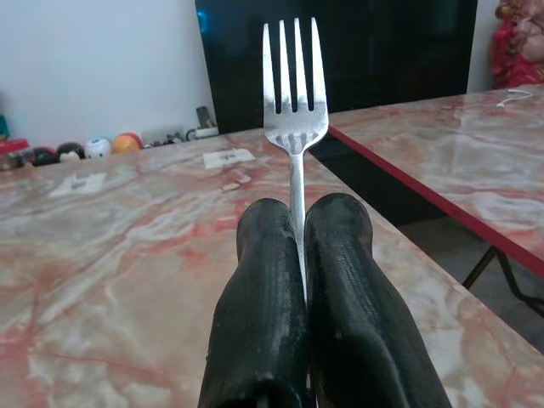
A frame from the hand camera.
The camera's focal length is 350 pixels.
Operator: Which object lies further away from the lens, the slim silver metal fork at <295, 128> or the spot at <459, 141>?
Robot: spot at <459, 141>
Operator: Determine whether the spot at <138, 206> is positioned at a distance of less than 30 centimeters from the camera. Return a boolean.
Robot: false
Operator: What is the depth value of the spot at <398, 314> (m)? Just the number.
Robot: 0.063
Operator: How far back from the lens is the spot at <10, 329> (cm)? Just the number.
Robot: 31.7
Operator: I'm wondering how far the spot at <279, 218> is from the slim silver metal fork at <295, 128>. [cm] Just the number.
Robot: 4.3
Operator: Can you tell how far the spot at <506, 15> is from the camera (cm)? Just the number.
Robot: 133.1
